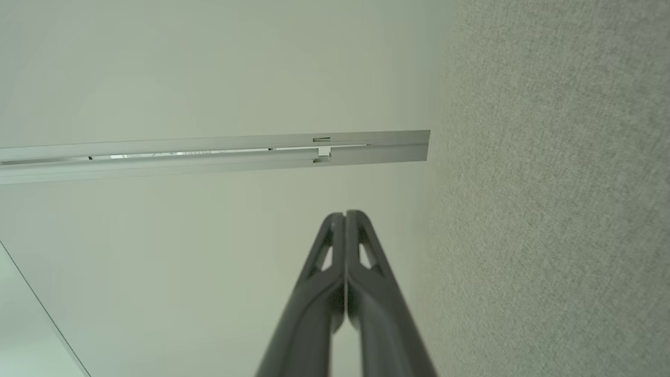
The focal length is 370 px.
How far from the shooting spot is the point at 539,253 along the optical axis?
0.675 feet

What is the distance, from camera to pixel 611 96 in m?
0.15

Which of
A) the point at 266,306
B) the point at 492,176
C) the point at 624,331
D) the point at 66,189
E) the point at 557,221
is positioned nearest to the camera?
the point at 624,331

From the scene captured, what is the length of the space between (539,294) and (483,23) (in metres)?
0.19

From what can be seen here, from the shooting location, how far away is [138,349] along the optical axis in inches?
41.61

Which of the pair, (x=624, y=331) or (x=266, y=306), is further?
(x=266, y=306)

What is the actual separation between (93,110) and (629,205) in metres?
0.81

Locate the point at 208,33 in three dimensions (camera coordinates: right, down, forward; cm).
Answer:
(-22.1, -26.8, 63.2)

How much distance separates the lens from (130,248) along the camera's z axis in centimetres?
86.5

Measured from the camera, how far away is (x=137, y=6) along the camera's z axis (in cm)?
60.4

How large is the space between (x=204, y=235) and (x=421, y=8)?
66.2cm

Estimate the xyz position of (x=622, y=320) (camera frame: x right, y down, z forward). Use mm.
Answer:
(120, 55, 150)

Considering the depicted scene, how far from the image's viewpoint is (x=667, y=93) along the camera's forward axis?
0.13 metres

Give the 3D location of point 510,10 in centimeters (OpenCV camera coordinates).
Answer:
(11.2, -11.4, 23.3)

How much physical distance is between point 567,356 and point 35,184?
38.01 inches

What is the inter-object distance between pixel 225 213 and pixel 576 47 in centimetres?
75.9

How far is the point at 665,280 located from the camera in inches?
5.18

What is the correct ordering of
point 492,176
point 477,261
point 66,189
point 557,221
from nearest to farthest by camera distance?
point 557,221, point 492,176, point 477,261, point 66,189

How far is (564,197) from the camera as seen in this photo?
18.4cm

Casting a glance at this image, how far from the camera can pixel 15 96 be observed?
0.67 metres

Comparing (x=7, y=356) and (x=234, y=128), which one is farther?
(x=7, y=356)

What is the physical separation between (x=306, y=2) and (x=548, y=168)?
541mm
